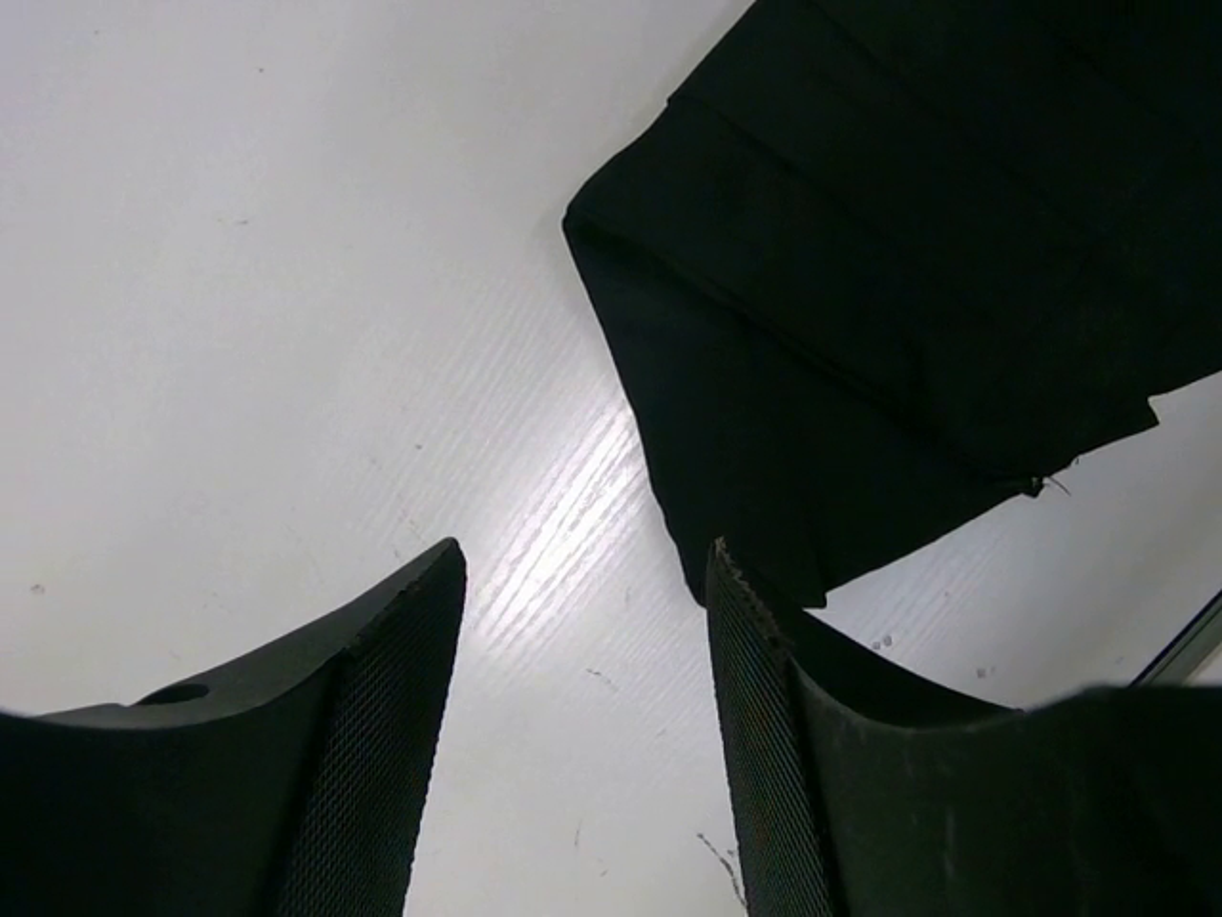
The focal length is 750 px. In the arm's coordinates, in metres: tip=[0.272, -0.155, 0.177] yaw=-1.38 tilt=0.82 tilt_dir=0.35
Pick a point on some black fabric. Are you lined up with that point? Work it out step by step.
Black fabric: pixel (898, 266)
Going straight down, the gripper lands at: (663, 477)
Gap right in the picture ≈ 0.086 m
Gap up in the picture ≈ 0.080 m
Picture right, in the arm's axes = (cos(yaw), sin(yaw)) = (cos(-1.38), sin(-1.38)) = (0.190, -0.982)
Picture up, in the arm's axes = (-sin(yaw), cos(yaw)) = (0.982, 0.190)
Move = gap right · picture right + gap up · picture up = 0.086 · (0.190, -0.982) + 0.080 · (0.982, 0.190) = (0.095, -0.069) m
Goal = tip + move = (0.272, -0.155) + (0.095, -0.069) = (0.367, -0.224) m
Distance to move = √(0.095² + (-0.069)²) = 0.117 m
Lined up (within 0.02 m)? 0.117 ≥ 0.02, so no
